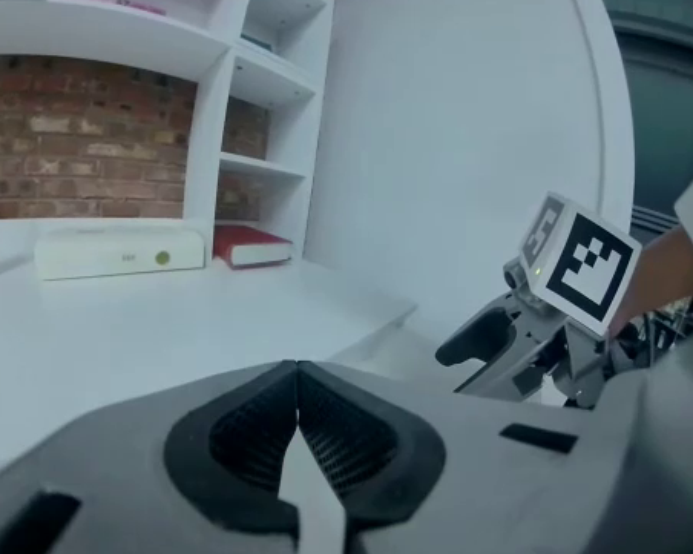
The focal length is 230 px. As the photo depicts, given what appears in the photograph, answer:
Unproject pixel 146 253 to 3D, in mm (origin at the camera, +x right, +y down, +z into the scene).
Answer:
(-365, -35, 326)

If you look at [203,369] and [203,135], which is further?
[203,135]

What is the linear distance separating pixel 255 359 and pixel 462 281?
27.06 inches

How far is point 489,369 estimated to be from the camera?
0.171m

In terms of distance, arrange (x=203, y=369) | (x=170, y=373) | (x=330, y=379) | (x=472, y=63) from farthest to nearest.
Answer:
1. (x=472, y=63)
2. (x=203, y=369)
3. (x=170, y=373)
4. (x=330, y=379)

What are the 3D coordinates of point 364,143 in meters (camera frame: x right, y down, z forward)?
(0.089, -0.533, 0.854)

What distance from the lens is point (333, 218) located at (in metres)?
1.003

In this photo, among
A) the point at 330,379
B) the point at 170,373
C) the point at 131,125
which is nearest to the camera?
the point at 330,379

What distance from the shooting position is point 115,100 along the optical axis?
0.324 metres

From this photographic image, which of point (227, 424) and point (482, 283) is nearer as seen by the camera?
point (227, 424)

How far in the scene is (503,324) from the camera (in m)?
0.227

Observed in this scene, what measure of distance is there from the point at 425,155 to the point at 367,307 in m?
0.597

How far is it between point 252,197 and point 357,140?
1.629ft

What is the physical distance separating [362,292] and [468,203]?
0.465 m

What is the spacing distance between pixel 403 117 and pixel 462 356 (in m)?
0.825

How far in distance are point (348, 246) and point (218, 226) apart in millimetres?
532

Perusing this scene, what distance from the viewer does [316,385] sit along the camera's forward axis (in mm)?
93

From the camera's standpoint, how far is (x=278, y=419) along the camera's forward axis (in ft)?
0.299

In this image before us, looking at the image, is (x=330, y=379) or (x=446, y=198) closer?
(x=330, y=379)

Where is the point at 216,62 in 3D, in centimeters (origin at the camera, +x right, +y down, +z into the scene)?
(-28.2, -51.0, 35.1)

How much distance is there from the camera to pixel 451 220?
723mm

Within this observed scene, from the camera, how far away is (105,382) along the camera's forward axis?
128 millimetres

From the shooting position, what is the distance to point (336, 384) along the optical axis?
90 mm
